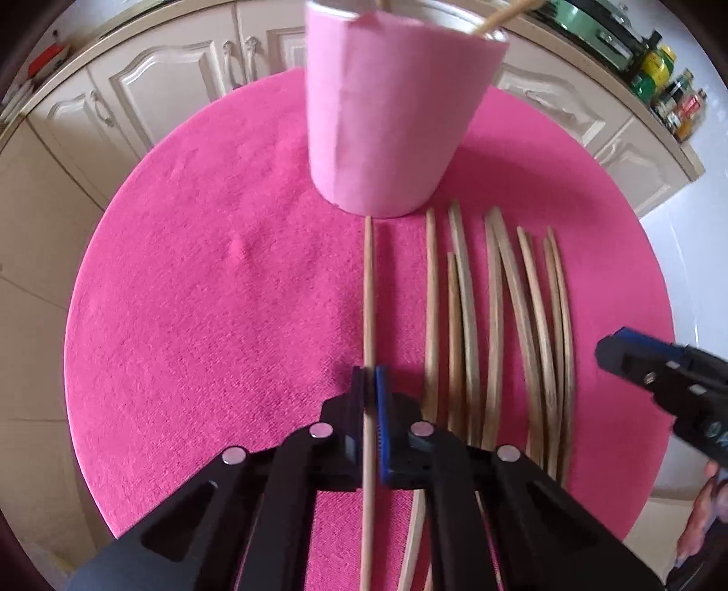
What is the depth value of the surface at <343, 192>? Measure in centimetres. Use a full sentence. The depth of the surface at <343, 192> is 13.5 centimeters.
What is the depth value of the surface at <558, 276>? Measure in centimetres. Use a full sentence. The depth of the surface at <558, 276> is 15.4 centimeters.
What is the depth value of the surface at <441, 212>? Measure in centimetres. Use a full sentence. The depth of the surface at <441, 212> is 15.6 centimeters.
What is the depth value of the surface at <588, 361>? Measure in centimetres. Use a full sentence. The depth of the surface at <588, 361> is 14.3 centimeters.
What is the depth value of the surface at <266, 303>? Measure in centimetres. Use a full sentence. The depth of the surface at <266, 303> is 12.9 centimeters.
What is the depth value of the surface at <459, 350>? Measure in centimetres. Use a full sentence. The depth of the surface at <459, 350> is 13.1 centimeters.
